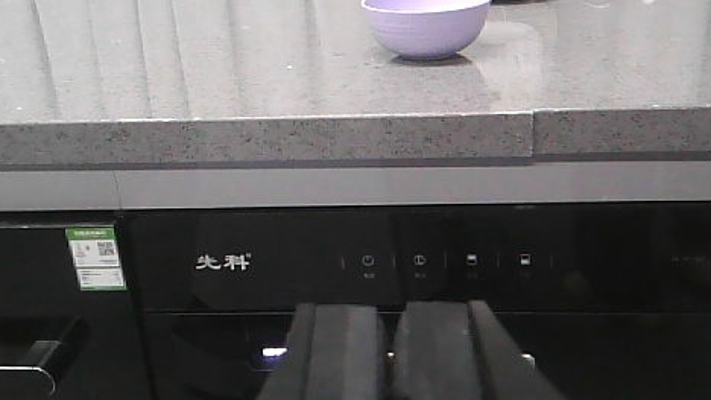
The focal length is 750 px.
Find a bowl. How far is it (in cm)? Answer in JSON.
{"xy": [426, 23], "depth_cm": 72.9}
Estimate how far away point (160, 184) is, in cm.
67.8
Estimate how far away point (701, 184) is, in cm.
64.0
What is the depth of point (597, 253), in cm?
67.1
